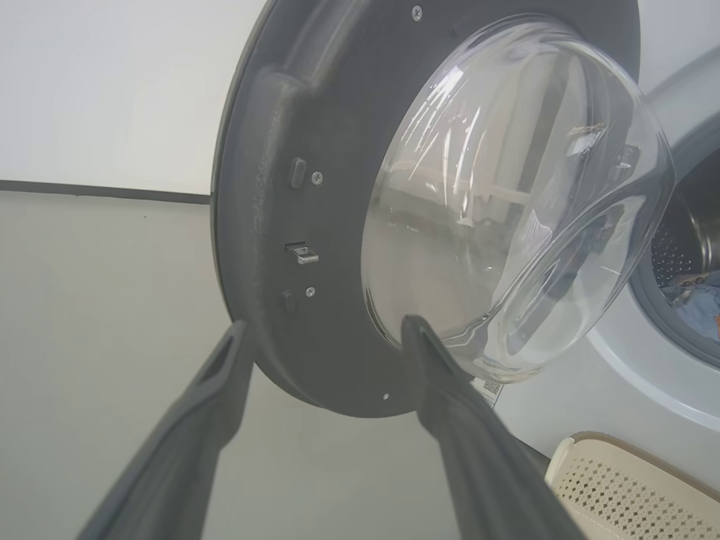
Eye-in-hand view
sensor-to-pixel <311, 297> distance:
23.8 cm.
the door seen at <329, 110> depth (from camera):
19.4 cm.
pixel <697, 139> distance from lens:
42.4 cm.
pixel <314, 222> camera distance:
21.6 cm.
